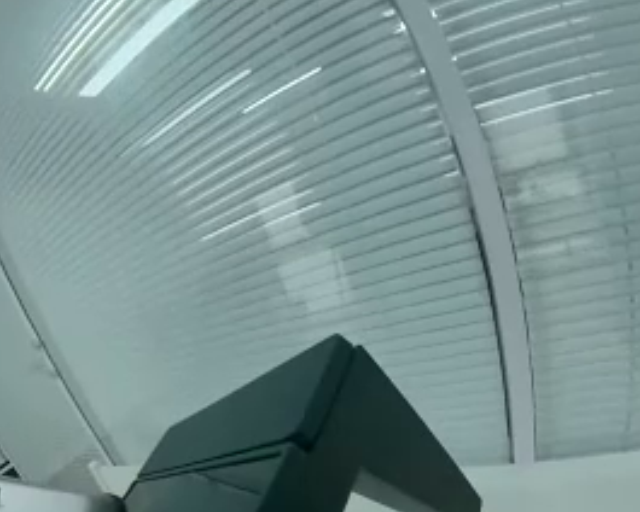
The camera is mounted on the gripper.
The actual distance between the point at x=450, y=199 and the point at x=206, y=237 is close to 38.4 cm.
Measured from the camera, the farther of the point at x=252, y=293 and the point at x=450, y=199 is the point at x=252, y=293.
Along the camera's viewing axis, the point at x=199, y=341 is 67.1 cm out.
